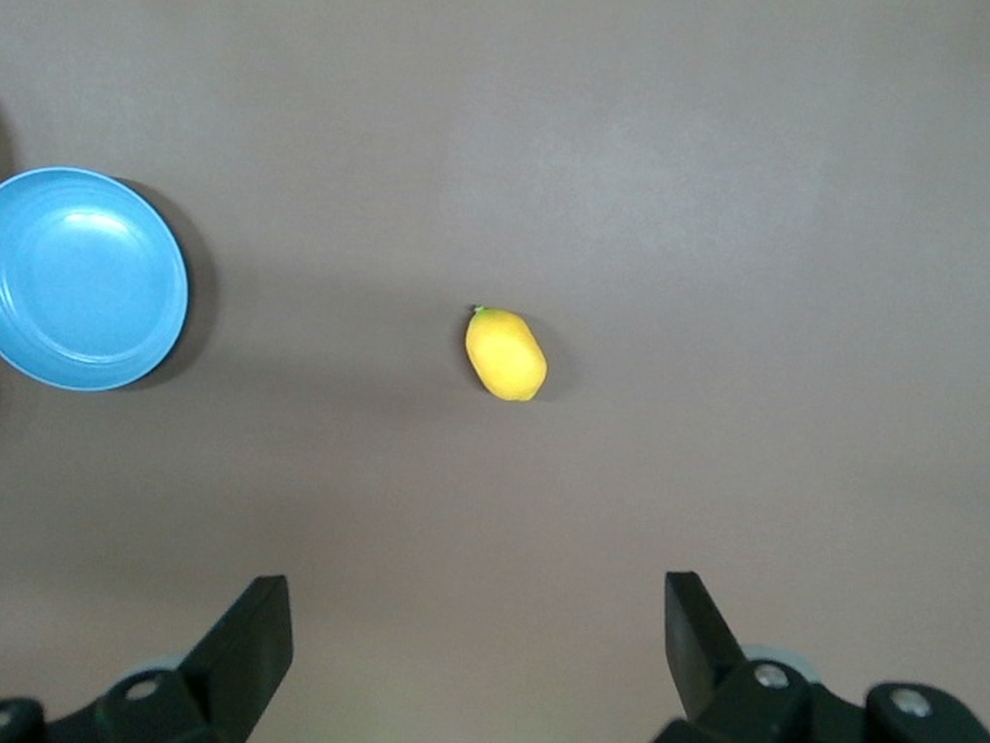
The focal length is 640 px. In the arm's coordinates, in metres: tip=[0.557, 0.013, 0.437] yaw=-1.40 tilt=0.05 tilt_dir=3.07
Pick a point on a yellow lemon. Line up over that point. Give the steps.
Yellow lemon: pixel (508, 359)
Going straight down, the gripper lands at: (509, 346)
Offset right in the image ~ -0.001 m
Offset up in the image ~ -0.012 m
Image right, in the arm's axes = (cos(yaw), sin(yaw)) = (cos(-1.40), sin(-1.40)) = (0.170, -0.985)
Image up, in the arm's axes = (-sin(yaw), cos(yaw)) = (0.985, 0.170)
Move = offset right * image right + offset up * image up = -0.001 * (0.170, -0.985) + (-0.012) * (0.985, 0.170) = (-0.012, -0.001) m
Goal = tip + move = (0.557, 0.013) + (-0.012, -0.001) = (0.545, 0.012) m
Distance to move = sqrt((-0.012)**2 + (-0.001)**2) = 0.012 m
Lined up before the move (within 0.02 m)? 0.012 < 0.02, so yes
